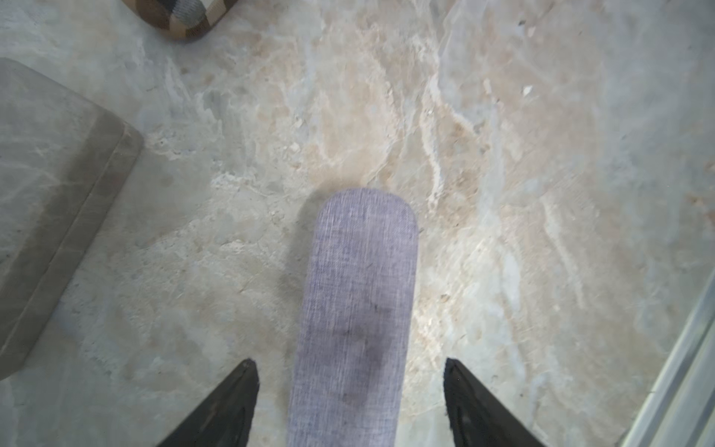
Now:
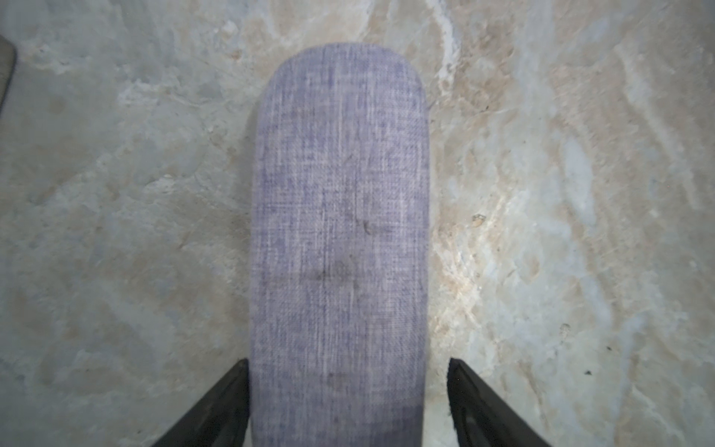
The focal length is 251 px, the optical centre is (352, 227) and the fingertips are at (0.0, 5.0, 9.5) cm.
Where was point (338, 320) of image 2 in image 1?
[353, 361]
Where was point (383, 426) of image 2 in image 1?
[373, 429]
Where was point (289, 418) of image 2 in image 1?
[315, 420]
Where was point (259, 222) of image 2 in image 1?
[310, 293]
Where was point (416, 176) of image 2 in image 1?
[408, 280]
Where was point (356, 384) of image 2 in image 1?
[359, 402]
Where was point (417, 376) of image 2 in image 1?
[396, 400]
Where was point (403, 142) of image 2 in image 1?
[402, 259]
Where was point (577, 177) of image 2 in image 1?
[510, 278]
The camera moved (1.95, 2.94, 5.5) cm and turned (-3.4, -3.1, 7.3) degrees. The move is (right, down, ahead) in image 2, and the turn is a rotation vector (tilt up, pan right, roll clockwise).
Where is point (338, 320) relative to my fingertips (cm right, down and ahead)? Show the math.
Same point in image 1: (353, 361)
Lens distortion: small
Without the rotation = (353, 361) rotated by (3.4, 3.1, -7.3) degrees = (382, 341)
Parallax in x = 382 - 338 = 44 px
Pixels from centre = 382 - 352 = 30 px
Depth = (focal length × move right - pixels from centre × move ahead) / parallax = (251 × 1.95 - 30 × 5.5) / 44 = (489.45 - 165) / 44 = 324.45 / 44 = 7.4 cm
Right of the camera = (x - centre x) × depth / focal length = (338 - 352) × 7.4 / 251 = -0.4 cm
Down from the camera = (y - centre y) × depth / focal length = (320 - 227) × 7.4 / 251 = 2.7 cm
Offset = (right, down, depth) - fingertips = (-0.4, 2.7, 7.4) - (0.0, 5.0, 9.5) = (-0.4, -2.3, -2.1) cm
Would the fingertips close on that exact spot? no
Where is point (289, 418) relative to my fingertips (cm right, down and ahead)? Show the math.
Same point in image 1: (315, 420)
Lens distortion: small
Without the rotation = (315, 420) rotated by (3.4, 3.1, -7.3) degrees = (353, 399)
Parallax in x = 353 - 289 = 64 px
Pixels from centre = 353 - 352 = 1 px
Depth = (focal length × move right - pixels from centre × move ahead) / parallax = (251 × 1.95 - 1 × 5.5) / 64 = (489.45 - 5.5) / 64 = 483.95 / 64 = 7.6 cm
Right of the camera ≈ -1.9 cm
Down from the camera ≈ 5.4 cm
Offset = (right, down, depth) - fingertips = (-1.9, 5.4, 7.6) - (0.0, 5.0, 9.5) = (-1.9, 0.4, -1.9) cm
Would the fingertips close on that exact spot? yes
